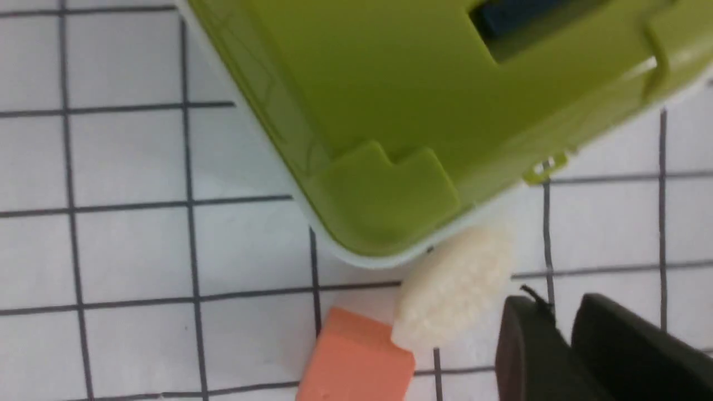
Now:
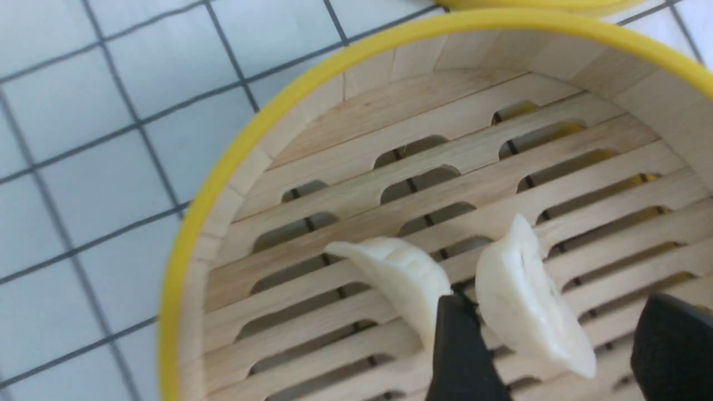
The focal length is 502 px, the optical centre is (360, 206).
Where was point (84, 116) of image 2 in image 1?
out of view
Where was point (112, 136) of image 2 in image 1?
out of view
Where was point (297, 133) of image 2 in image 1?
out of view
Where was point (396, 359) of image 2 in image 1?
out of view
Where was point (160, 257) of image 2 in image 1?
out of view
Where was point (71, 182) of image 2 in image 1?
out of view
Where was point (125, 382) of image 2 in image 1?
out of view
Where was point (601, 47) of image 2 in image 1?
out of view
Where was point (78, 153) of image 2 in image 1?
out of view
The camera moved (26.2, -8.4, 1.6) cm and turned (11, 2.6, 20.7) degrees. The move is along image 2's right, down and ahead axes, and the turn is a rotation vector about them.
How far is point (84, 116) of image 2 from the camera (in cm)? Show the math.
In image 1: out of view, so can't triangulate
Depth by eye ≈ 21.8 cm
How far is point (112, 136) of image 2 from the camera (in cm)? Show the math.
In image 1: out of view, so can't triangulate
Depth by eye ≈ 21.7 cm
